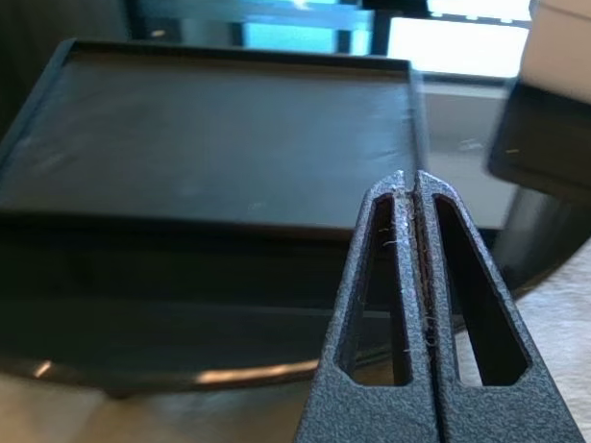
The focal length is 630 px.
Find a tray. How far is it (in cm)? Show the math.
Position in the image: (208, 137)
Edge pixels: (8, 129), (425, 152)
Span in pixels = √((425 − 8)² + (152 − 129)²) = 418 px
True span ≈ 35.8 cm
Distance = focal length × true span ÷ span in pixels = 630 × 35.8 ÷ 418 = 54.0 cm
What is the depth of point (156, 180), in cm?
51.0
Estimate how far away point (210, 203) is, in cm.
49.4
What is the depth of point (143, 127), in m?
0.555
